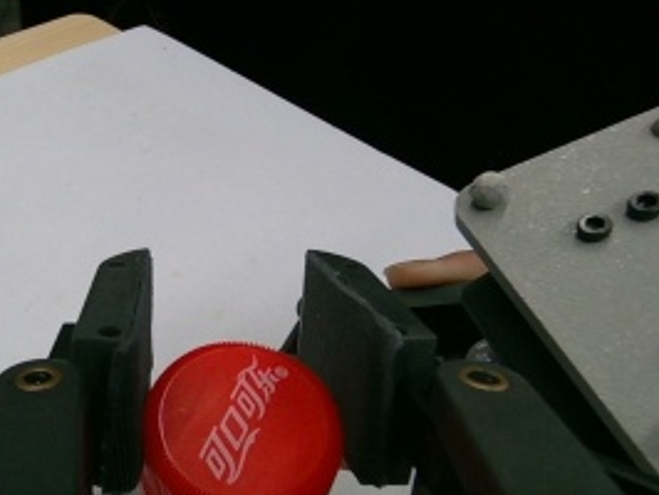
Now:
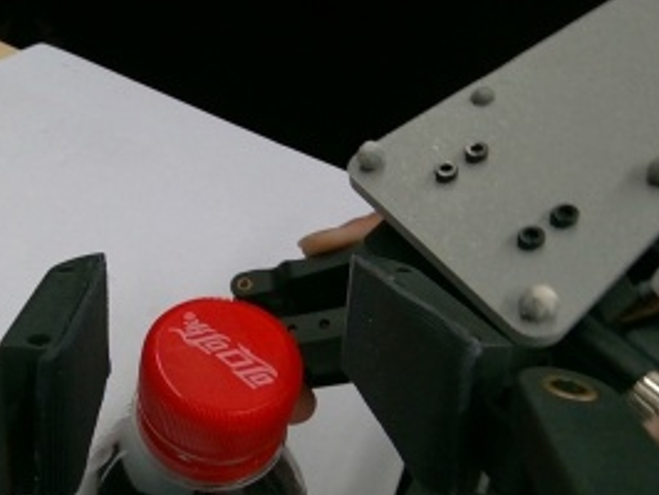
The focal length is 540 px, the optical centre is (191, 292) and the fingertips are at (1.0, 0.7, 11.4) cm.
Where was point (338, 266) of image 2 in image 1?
[428, 306]
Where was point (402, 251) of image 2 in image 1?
[510, 315]
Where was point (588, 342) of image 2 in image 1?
out of view
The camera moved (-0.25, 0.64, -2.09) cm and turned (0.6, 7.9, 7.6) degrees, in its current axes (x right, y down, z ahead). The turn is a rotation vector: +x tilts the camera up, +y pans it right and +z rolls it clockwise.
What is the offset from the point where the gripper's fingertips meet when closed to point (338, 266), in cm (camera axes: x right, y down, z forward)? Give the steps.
In image 1: (428, 306)
Lens distortion: small
With the camera's turn undone = (428, 306) rotated by (-0.6, -7.9, -7.6) degrees = (344, 286)
Parallax in y = 286 - 266 = 20 px
Pixels from centre = 286 - 292 = -6 px
Depth = (focal length · move down - pixels from centre · move ahead) / parallax = (540 · 0.64 - (-6) · (-2.09)) / 20 = (345.6 - 12.54) / 20 = 333.06 / 20 = 16.7 cm
Right of the camera = (x - centre x) · depth / focal length = (338 - 191) · 16.7 / 540 = 4.5 cm
Down from the camera = (y - centre y) · depth / focal length = (266 - 292) · 16.7 / 540 = -0.8 cm
From the fingertips = (right, down, depth) - fingertips = (4.5, -0.8, 16.7) - (1.0, 0.7, 11.4) = (3.5, -1.5, 5.3) cm
Is that point where the fingertips would close? no
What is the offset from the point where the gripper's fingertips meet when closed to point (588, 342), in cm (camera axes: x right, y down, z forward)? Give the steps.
In image 1: out of view, so can't triangulate
Estimated depth ≈ 13.0 cm
Right of the camera = (x - centre x) · depth / focal length = (588 - 191) · 13.0 / 540 = 9.6 cm
Down from the camera = (y - centre y) · depth / focal length = (342 - 292) · 13.0 / 540 = 1.2 cm
From the fingertips = (right, down, depth) - fingertips = (9.6, 1.2, 13.0) - (1.0, 0.7, 11.4) = (8.6, 0.5, 1.6) cm
Is that point where the fingertips would close? no
